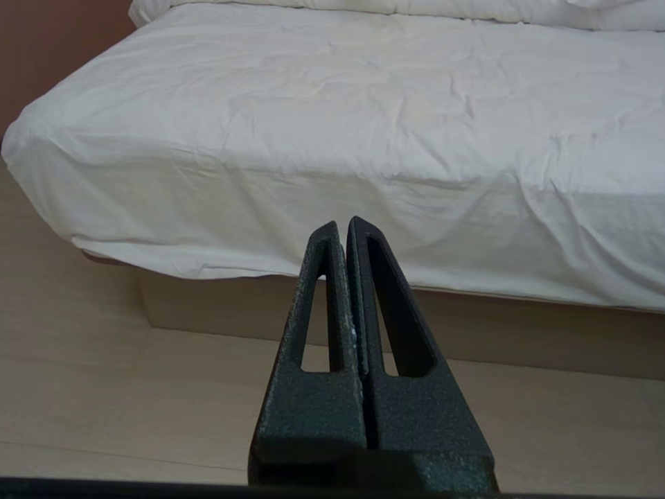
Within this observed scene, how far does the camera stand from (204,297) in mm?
1053

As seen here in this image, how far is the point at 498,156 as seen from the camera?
30.29 inches

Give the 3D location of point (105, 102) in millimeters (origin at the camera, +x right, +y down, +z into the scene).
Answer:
(-415, -268, 800)

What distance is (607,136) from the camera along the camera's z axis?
86.1 centimetres

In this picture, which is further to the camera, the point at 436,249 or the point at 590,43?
the point at 590,43

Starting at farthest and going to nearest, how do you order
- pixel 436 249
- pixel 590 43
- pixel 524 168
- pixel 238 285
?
1. pixel 590 43
2. pixel 238 285
3. pixel 436 249
4. pixel 524 168

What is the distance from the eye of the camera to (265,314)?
42.44 inches

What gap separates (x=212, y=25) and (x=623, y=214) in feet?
3.452

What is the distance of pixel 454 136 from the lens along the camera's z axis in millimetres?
796

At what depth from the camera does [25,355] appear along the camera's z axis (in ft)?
3.334

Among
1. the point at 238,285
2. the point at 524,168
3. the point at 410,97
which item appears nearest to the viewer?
the point at 524,168

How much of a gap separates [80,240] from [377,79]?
695 millimetres

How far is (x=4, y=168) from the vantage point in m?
1.551

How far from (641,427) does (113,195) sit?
3.997ft

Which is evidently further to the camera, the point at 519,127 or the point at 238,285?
the point at 238,285

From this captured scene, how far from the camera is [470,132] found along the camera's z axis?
0.814 metres

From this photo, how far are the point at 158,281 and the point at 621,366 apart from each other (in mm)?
1121

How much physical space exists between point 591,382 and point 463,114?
0.731 metres

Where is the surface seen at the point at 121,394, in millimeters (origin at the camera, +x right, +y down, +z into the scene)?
(-472, 322, 972)

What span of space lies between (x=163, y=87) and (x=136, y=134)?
0.148m

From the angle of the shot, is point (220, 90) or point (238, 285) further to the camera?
point (238, 285)

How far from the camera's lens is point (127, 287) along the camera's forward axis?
1.201m

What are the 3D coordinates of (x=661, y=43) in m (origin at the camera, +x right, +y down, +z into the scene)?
(0.963, -0.605, 1.398)
